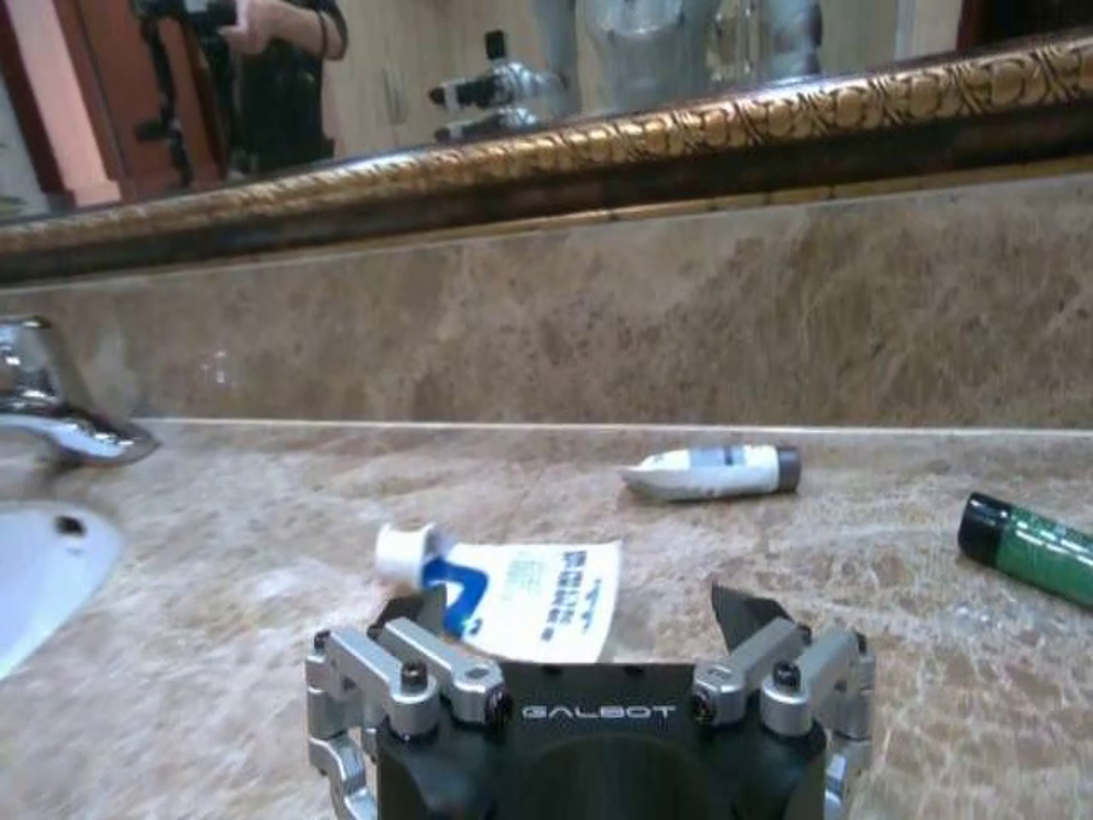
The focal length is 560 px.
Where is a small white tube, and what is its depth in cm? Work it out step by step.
Position in the image: (709, 468)
Edges: (624, 479), (799, 467)
Span in the image = √((799 - 624)² + (479 - 467)²) = 175 px
Physical span ≈ 10.8 cm
Distance = focal length · physical span / span in the image = 560 · 10.8 / 175 = 34.6 cm
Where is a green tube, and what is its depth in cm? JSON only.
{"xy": [1025, 542], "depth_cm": 25.8}
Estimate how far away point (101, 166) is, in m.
2.13
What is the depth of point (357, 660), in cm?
13.9
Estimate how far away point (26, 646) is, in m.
0.35
